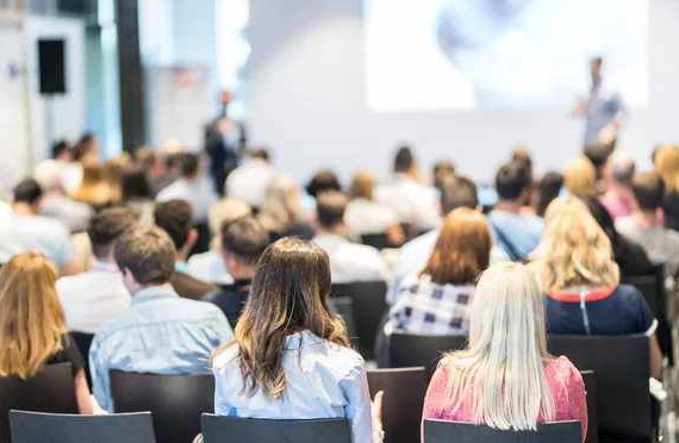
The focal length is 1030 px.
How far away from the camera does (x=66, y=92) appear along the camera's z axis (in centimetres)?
1189

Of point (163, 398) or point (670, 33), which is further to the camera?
point (670, 33)

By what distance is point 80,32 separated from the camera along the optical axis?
1376cm

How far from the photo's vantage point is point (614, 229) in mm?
4977

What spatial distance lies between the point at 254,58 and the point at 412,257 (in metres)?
7.68

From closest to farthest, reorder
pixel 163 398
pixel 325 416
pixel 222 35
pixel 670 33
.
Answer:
pixel 325 416, pixel 163 398, pixel 670 33, pixel 222 35

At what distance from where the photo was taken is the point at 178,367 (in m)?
3.48

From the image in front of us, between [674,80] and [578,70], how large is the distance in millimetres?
995

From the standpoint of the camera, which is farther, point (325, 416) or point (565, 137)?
point (565, 137)

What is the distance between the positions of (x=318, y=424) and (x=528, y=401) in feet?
1.72

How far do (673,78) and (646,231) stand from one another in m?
5.81

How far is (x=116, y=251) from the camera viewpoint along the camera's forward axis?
3.71 meters

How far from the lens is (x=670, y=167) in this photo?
6542 millimetres

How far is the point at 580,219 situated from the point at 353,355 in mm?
1525

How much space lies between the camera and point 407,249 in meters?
5.04

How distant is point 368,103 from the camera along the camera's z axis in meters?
11.9

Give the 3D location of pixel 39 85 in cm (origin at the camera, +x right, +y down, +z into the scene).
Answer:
(-344, -157, 1181)

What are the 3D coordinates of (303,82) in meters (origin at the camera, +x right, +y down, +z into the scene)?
(-0.43, -1.63, 12.11)

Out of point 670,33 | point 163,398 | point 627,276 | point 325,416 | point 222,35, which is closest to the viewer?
point 325,416

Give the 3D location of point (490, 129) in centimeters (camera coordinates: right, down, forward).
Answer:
(168, -103, 1152)

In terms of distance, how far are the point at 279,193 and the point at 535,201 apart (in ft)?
5.64

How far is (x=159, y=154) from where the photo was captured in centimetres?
1044

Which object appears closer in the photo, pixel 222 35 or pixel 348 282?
pixel 348 282
